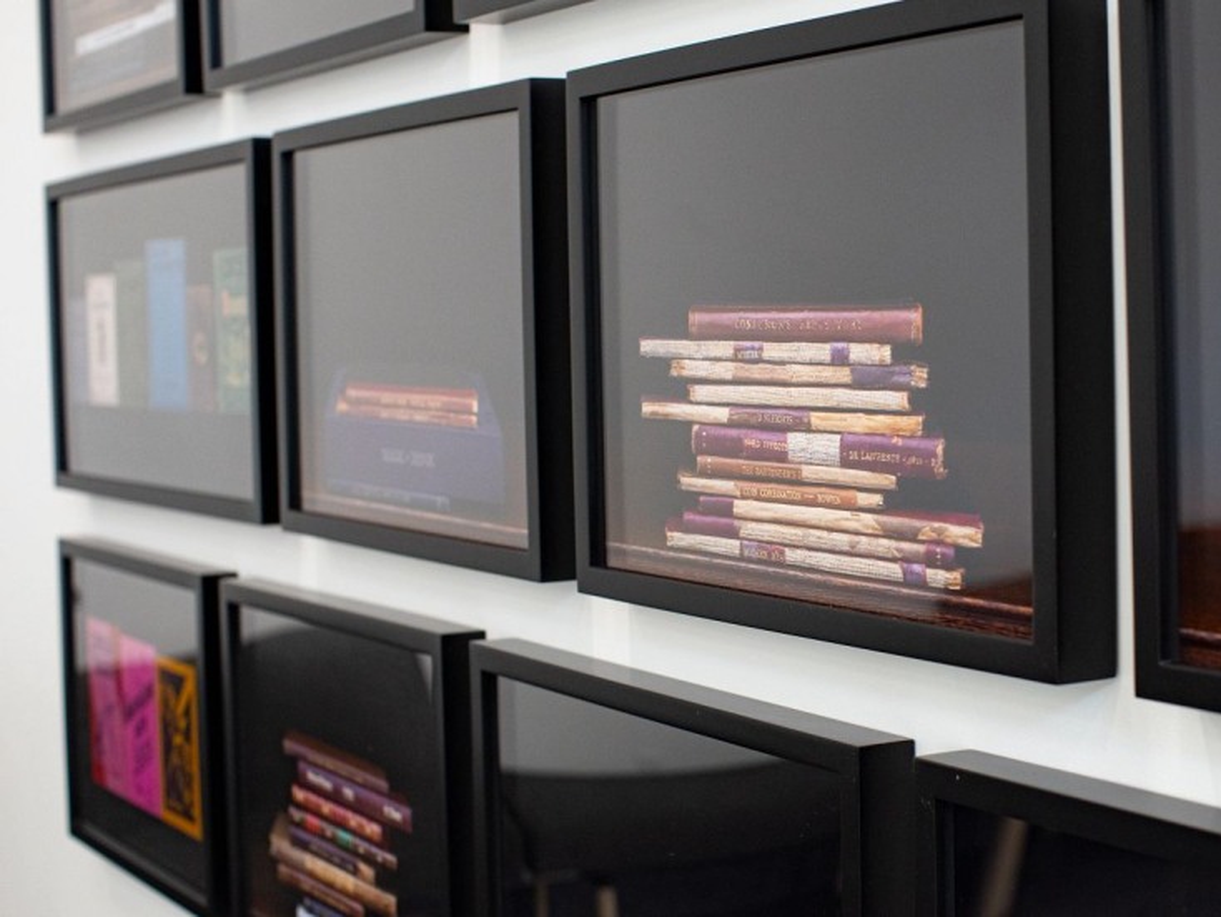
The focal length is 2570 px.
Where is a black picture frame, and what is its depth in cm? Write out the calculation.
Location: (533, 320)
Edges: (448, 100), (473, 565)
Size in the image = sqrt((473 - 448)^2 + (565 - 100)^2) = 466 px
Actual size: about 41.1 cm
Depth = focal length * actual size / size in the image = 2570 * 41.1 / 466 = 226.7 cm
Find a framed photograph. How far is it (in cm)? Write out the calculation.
Location: (428, 330)
Edges: (423, 105), (438, 560)
Size in the image = sqrt((438 - 423)^2 + (560 - 105)^2) = 455 px
Actual size: about 42.9 cm
Depth = focal length * actual size / size in the image = 2570 * 42.9 / 455 = 242.3 cm
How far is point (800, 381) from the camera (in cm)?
201.7
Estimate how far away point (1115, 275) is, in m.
1.81
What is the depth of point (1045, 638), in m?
1.82
